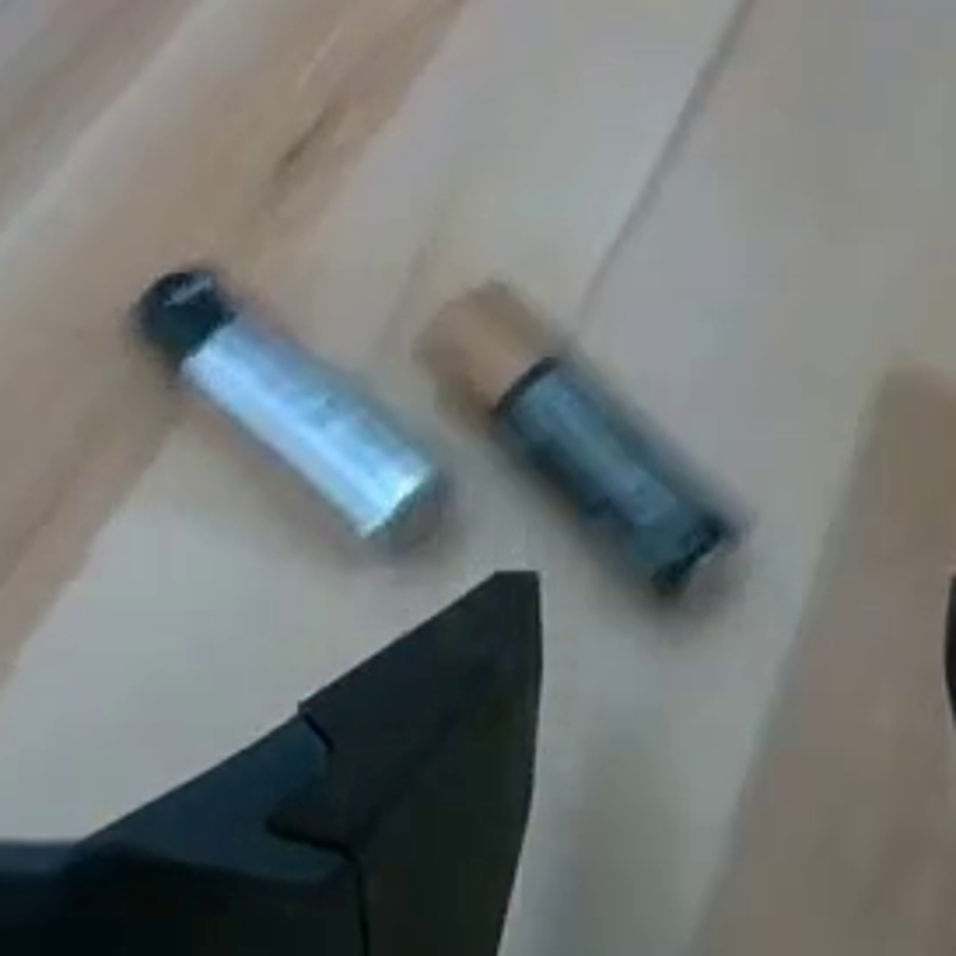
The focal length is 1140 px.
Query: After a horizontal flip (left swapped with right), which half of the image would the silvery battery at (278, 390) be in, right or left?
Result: right
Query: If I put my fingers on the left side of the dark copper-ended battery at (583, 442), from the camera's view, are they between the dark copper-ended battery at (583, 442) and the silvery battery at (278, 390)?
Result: yes
